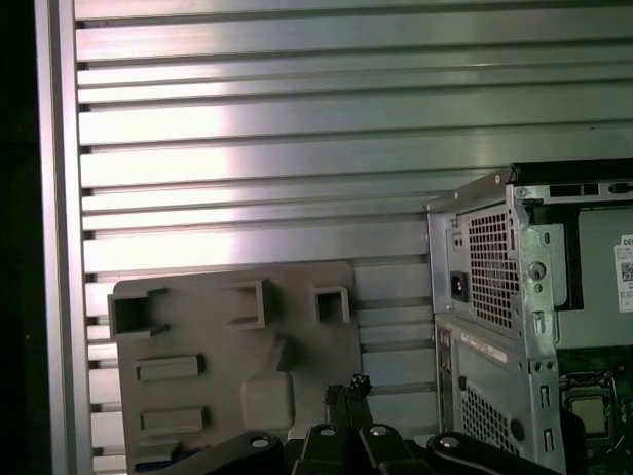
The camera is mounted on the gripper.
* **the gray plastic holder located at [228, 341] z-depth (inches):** 14.4
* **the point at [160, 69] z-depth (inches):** 15.1
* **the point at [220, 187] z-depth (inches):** 14.9
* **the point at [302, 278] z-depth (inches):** 14.5
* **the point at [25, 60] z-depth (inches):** 46.4
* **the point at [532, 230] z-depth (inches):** 8.2
